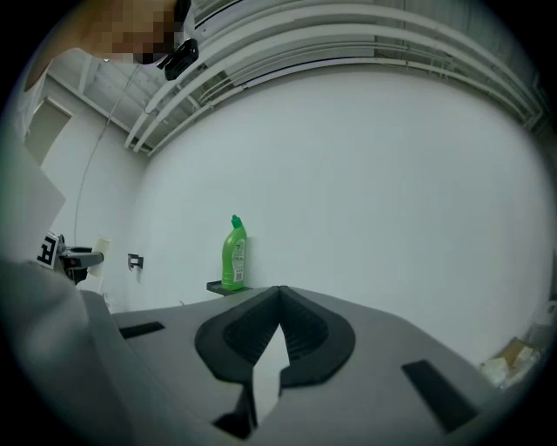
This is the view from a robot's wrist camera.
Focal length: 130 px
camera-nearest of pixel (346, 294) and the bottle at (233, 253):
pixel (346, 294)
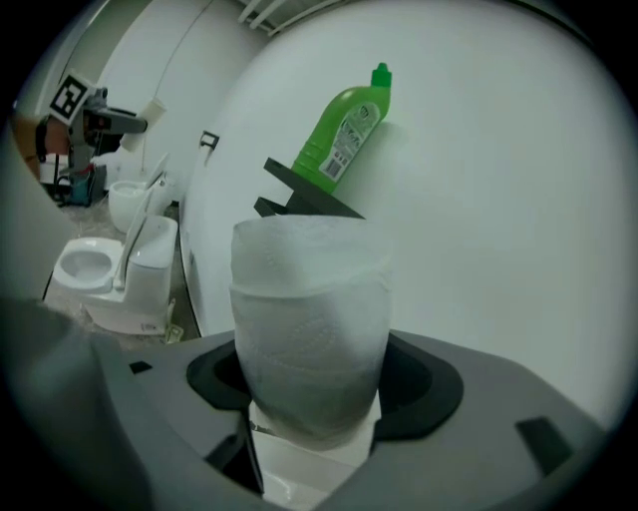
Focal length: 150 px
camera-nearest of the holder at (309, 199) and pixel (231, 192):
the holder at (309, 199)
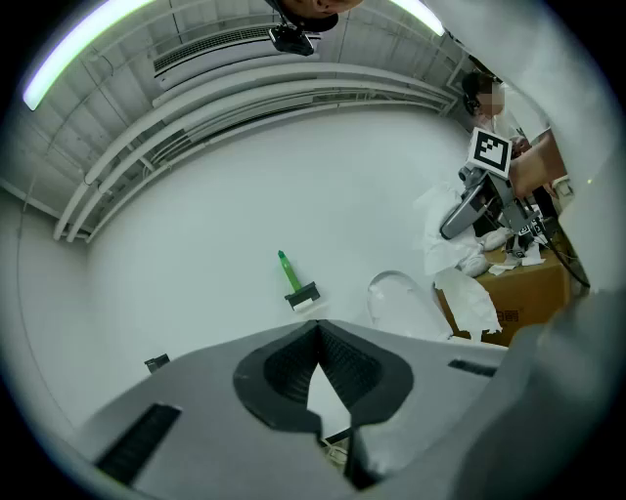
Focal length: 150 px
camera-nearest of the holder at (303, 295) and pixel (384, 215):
the holder at (303, 295)
